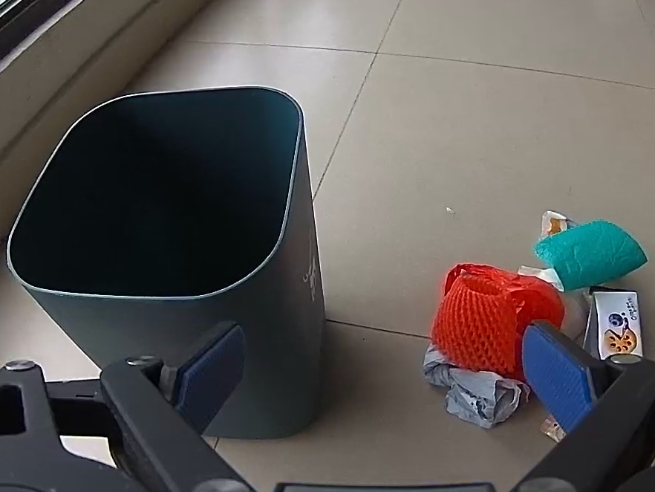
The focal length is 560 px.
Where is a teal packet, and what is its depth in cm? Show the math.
Location: (591, 253)
Endpoints: (578, 224), (602, 284)
Size in pixels = sqrt((602 - 578)**2 + (284 - 224)**2) = 65 px
Actual size ~ 7.7 cm
Depth = focal length * actual size / size in pixels = 560 * 7.7 / 65 = 66.3 cm
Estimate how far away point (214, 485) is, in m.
0.059
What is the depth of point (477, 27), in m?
1.137
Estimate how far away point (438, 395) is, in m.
0.578
